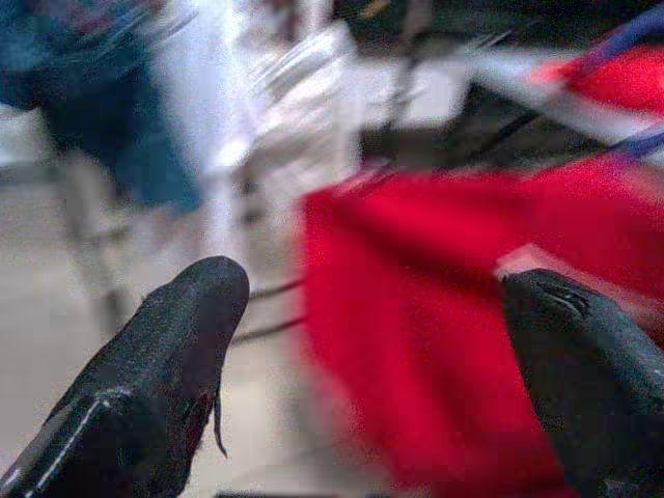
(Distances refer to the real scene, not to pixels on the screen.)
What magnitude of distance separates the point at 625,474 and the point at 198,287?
7.5 centimetres

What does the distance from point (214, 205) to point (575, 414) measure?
0.728 meters

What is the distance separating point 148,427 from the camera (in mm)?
60

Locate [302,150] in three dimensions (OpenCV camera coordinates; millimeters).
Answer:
(-60, -193, 807)

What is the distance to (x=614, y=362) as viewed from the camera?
6.4 cm

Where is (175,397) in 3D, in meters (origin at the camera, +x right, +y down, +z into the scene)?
(-0.024, 0.023, 0.065)

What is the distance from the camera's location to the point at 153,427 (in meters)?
0.060

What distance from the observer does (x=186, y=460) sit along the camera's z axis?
0.233ft

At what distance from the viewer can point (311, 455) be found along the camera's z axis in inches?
33.92

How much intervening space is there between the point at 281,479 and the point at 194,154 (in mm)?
633

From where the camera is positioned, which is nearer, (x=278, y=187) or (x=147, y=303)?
(x=147, y=303)

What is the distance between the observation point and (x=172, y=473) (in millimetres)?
67

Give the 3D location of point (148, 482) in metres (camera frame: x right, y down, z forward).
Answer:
(-0.028, 0.035, 0.065)

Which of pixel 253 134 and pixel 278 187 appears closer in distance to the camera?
pixel 253 134

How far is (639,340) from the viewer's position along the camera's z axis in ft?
0.216

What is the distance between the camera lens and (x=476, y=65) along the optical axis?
0.837m

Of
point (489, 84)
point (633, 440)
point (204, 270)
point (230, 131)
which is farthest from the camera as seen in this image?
point (489, 84)

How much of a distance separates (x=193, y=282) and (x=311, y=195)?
9.03 inches

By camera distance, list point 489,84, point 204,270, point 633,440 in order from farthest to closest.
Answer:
point 489,84
point 204,270
point 633,440

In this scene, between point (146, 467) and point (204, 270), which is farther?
point (204, 270)

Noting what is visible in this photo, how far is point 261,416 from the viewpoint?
2.993 ft
